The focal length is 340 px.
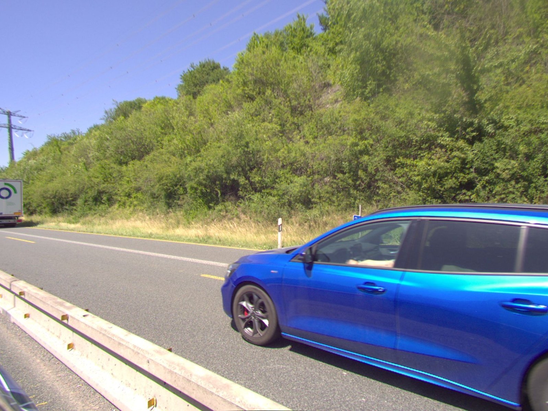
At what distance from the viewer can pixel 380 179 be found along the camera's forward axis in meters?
13.0

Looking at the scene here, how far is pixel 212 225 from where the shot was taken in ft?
57.8

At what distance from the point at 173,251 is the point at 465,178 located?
385 inches

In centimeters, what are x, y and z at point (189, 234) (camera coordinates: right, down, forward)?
(-392, 131, 1586)

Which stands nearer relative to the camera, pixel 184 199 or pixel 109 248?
pixel 109 248

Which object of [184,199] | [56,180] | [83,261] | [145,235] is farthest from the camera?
[56,180]

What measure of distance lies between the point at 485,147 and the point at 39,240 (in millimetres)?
20296

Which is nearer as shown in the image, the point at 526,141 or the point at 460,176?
the point at 526,141

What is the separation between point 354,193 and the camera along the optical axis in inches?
534

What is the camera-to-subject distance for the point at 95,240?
16.1 meters

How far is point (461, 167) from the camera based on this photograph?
37.3 ft

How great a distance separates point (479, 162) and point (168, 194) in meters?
16.9

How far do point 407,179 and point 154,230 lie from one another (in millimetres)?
13987

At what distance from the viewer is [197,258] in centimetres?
972

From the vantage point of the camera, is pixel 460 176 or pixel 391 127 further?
pixel 391 127

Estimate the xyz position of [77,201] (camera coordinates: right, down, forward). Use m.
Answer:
(-18.52, -0.33, 31.94)

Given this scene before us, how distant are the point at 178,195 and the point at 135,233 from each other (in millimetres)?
3564

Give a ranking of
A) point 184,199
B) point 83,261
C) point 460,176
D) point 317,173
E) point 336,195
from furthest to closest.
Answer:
1. point 184,199
2. point 317,173
3. point 336,195
4. point 460,176
5. point 83,261

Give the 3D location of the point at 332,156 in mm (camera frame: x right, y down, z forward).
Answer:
(2498, -2042, 14605)

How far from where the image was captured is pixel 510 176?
10237mm

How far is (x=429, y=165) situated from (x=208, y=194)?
11671mm

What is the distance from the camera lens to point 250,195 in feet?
56.2

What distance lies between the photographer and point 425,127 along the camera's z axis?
1388cm
